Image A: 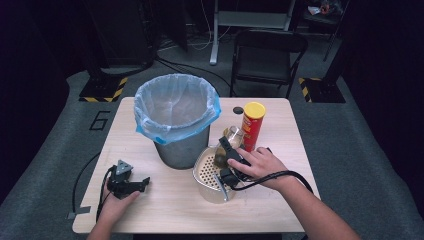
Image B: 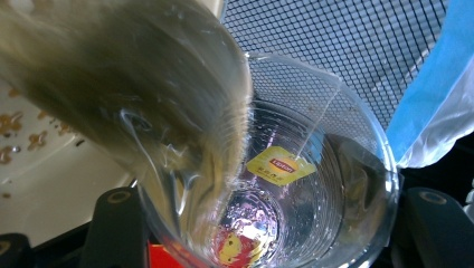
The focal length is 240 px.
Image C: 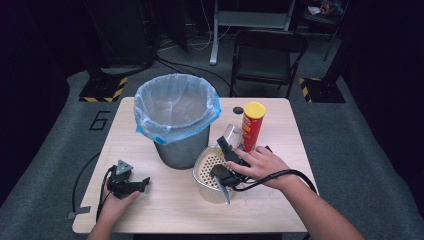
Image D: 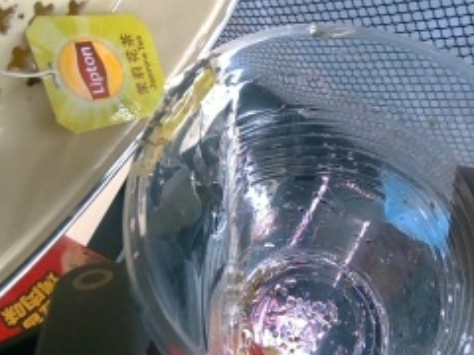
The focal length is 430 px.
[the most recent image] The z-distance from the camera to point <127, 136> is 11.1 cm.
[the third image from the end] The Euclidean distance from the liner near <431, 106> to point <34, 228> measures 34.5 cm.
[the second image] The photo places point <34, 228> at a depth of 24.5 cm.
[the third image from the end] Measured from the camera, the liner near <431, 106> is 11.8 cm away.
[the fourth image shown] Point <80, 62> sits 11.5 cm from the camera.
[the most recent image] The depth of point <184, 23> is 13.1 cm.
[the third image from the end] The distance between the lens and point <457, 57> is 10.6 cm.
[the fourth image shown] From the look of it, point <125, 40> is 12.3 cm from the camera.
